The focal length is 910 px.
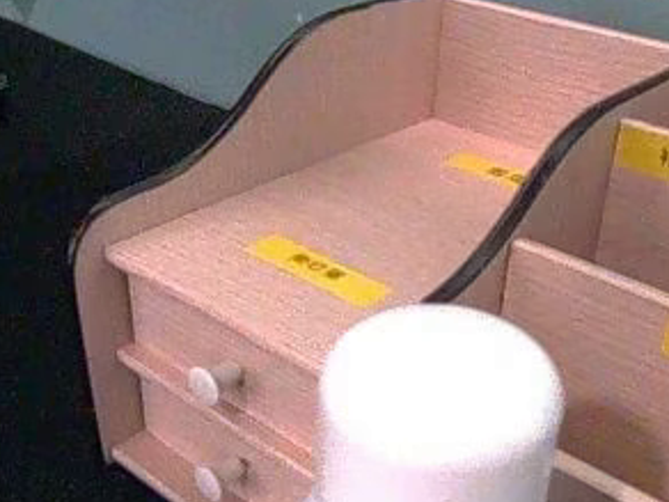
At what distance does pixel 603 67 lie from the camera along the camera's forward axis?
0.333 meters

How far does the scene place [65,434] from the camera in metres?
0.332

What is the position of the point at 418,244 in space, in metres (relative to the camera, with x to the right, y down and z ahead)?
(0.027, -0.002, 0.293)

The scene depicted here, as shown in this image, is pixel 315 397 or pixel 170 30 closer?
pixel 315 397

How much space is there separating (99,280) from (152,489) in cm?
7.6

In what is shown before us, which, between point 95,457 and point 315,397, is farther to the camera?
point 95,457

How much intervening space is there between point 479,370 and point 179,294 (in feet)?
0.530

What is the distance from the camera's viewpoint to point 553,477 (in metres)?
0.193

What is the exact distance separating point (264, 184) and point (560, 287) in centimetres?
12.5

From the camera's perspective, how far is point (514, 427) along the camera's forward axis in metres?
0.112

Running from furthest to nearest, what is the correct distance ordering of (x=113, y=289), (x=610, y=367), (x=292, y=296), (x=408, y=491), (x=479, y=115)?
1. (x=479, y=115)
2. (x=113, y=289)
3. (x=292, y=296)
4. (x=610, y=367)
5. (x=408, y=491)

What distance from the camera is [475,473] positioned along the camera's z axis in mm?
111

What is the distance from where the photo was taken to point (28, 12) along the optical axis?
79.6 cm

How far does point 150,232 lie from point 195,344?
42 mm

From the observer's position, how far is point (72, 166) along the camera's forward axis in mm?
548

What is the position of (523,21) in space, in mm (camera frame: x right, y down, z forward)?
(73, -89, 350)

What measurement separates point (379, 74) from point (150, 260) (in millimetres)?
130

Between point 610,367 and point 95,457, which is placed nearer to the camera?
point 610,367

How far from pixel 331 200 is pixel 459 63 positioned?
10.0cm

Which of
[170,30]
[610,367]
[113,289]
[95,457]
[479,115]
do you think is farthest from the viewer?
[170,30]

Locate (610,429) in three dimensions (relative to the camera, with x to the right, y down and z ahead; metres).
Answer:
(0.077, 0.050, 0.247)

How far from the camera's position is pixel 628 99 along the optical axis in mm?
280

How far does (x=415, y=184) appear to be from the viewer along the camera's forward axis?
13.13 inches
